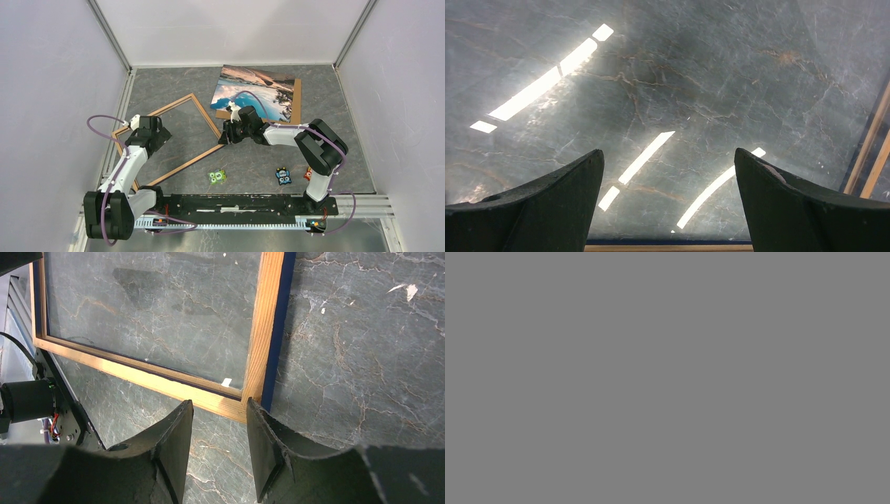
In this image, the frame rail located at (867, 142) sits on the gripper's right.
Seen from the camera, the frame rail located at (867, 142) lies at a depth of 25.9 cm.
